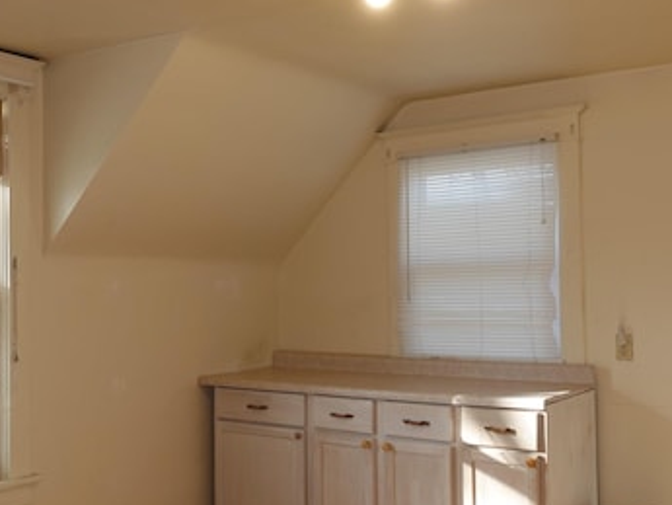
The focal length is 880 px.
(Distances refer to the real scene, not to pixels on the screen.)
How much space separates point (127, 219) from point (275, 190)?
818 mm

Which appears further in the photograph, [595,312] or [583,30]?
[595,312]

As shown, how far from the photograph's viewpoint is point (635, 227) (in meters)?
3.87

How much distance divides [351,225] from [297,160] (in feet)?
1.85

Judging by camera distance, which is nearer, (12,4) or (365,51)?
(12,4)

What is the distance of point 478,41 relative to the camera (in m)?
3.47

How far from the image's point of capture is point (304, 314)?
15.9ft

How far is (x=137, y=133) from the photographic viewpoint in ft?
11.5

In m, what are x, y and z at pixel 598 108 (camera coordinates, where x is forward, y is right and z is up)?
(3.98, 1.18, 0.64)

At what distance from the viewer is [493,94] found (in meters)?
4.27

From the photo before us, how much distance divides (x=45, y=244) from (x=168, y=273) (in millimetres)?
739

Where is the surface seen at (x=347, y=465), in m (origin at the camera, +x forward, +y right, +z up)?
(3.95, 0.05, -0.95)

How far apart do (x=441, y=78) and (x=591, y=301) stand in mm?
1211

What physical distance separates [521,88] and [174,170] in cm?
167

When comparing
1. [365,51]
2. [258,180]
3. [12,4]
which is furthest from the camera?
[258,180]

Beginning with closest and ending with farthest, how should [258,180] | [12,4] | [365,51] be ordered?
[12,4], [365,51], [258,180]

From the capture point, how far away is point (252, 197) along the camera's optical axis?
430 centimetres

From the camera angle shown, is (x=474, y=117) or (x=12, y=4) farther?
(x=474, y=117)

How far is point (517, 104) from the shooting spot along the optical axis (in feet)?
13.8

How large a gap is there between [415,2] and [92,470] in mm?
2416

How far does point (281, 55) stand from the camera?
3571mm

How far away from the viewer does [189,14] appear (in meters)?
3.06

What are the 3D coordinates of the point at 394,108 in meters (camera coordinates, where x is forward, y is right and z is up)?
(4.49, 0.30, 0.73)
